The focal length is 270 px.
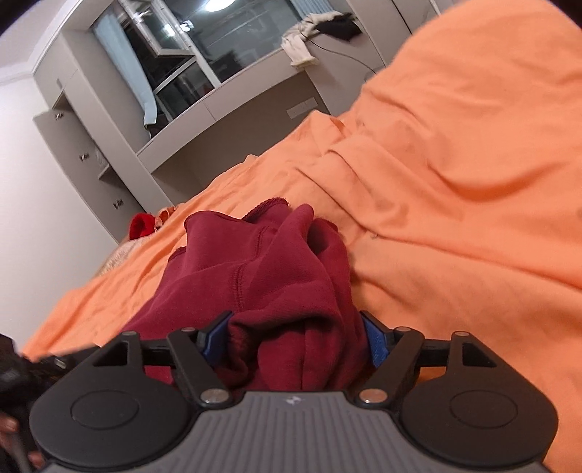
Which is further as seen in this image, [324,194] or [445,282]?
[324,194]

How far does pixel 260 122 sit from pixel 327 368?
2.314 metres

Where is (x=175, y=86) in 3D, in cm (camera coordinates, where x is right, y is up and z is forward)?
(-117.1, 161.6, 209.8)

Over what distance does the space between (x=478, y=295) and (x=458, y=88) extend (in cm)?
25.0

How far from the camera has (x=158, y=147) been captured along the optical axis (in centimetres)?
173.4

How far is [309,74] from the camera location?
1.423m

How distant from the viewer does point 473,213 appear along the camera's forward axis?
0.579 ft

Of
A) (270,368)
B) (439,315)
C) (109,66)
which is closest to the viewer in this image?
(270,368)

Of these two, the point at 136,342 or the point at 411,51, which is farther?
the point at 411,51

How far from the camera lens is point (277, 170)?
490mm

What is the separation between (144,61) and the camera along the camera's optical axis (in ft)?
5.866

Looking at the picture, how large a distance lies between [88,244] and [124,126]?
99.2 centimetres

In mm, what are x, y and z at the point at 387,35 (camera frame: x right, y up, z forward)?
(576, 1351, 1209)

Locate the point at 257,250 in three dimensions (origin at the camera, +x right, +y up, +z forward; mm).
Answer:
(-30, 1, 215)

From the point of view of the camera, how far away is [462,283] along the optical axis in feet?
0.405

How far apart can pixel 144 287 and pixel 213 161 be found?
2117 mm

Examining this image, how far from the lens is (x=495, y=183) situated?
0.154 meters

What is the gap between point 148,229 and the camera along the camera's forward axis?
52.28 inches

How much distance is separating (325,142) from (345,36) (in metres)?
1.405

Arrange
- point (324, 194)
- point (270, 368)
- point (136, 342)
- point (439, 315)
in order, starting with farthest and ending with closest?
point (324, 194)
point (439, 315)
point (270, 368)
point (136, 342)

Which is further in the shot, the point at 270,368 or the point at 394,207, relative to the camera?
the point at 394,207

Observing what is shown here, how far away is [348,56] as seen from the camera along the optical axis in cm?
132.3

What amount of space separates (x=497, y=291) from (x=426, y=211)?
117 millimetres
